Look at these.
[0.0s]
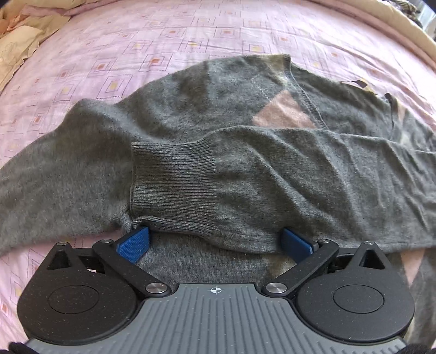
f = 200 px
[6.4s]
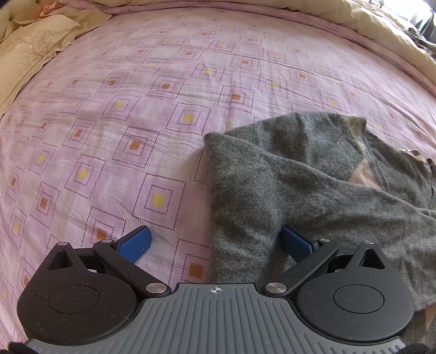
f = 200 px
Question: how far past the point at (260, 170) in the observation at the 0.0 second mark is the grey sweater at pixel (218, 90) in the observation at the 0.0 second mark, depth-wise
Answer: 3.0 centimetres

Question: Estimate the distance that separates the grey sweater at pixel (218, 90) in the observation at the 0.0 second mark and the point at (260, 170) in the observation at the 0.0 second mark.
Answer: 8.8 centimetres

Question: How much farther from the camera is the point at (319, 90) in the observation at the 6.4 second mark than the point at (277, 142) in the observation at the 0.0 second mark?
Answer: 6.8 centimetres

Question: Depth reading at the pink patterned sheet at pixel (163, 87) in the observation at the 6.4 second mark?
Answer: 21.1 centimetres

